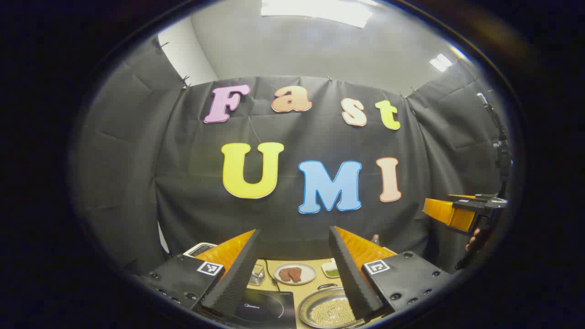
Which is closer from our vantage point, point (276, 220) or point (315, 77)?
point (276, 220)

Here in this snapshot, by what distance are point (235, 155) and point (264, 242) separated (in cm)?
62.1

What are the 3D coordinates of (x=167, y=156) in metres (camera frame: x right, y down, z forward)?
(-0.860, -0.079, 0.731)

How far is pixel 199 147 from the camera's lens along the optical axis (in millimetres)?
805

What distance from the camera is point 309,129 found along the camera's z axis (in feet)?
2.915

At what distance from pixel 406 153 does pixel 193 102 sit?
1.751m

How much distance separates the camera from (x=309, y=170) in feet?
2.743

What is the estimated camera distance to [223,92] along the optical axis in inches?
36.11

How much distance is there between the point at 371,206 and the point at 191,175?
3.854 ft

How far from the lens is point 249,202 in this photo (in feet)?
2.555

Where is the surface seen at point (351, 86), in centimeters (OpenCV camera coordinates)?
(48.8, -75.5, 97.5)

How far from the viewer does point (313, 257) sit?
75.9 cm

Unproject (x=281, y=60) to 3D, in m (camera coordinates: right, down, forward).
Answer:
(-0.170, -1.830, 1.674)

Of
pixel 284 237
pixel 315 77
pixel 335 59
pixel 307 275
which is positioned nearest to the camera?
pixel 307 275

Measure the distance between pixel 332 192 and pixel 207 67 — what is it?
272.9 centimetres

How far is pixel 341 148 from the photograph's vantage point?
2.881 feet

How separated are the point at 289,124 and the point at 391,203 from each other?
3.047 ft

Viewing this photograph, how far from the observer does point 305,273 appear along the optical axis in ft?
1.872

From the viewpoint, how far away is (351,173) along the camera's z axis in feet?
2.773

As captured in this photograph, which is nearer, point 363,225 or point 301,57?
point 363,225

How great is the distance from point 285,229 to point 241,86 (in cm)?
119.5

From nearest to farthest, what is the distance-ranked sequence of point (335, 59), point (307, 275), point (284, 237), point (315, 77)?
point (307, 275) → point (284, 237) → point (315, 77) → point (335, 59)
